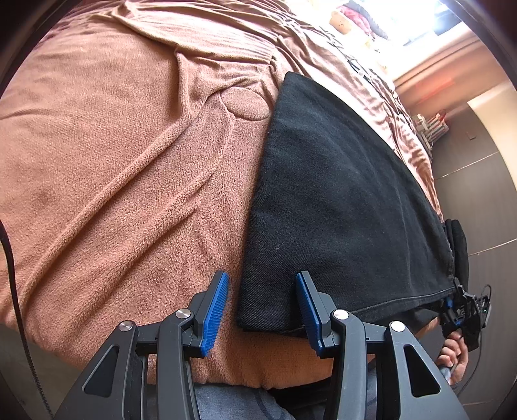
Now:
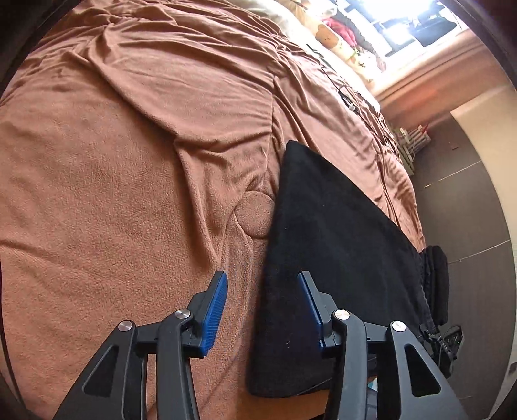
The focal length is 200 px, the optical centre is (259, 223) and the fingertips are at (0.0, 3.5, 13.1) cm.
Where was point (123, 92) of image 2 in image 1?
[137, 28]
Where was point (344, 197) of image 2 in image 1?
[349, 123]
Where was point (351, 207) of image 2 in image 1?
[356, 133]
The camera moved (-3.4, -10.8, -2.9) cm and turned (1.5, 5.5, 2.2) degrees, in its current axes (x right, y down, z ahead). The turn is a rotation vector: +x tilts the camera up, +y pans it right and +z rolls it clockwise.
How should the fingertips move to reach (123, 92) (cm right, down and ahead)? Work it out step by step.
Same point in image 1: (137, 28)
Lens distortion: too large to triangulate
Depth ≈ 14.3 cm
Right of the camera ≈ -14.8 cm
Down from the camera ≈ -14.3 cm
From the fingertips = (right, down, depth) - fingertips = (-14.8, -14.3, 14.3) - (0.0, 3.5, 13.1) = (-14.8, -17.8, 1.2) cm
Between the fingers? no
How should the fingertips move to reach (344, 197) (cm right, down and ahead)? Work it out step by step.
Same point in image 1: (349, 123)
Lens distortion: too large to triangulate
Depth ≈ 28.2 cm
Right of the camera ≈ 12.9 cm
Down from the camera ≈ -4.0 cm
From the fingertips = (right, down, depth) - fingertips = (12.9, -4.0, 28.2) - (0.0, 3.5, 13.1) = (12.9, -7.5, 15.1) cm
Between the fingers? no
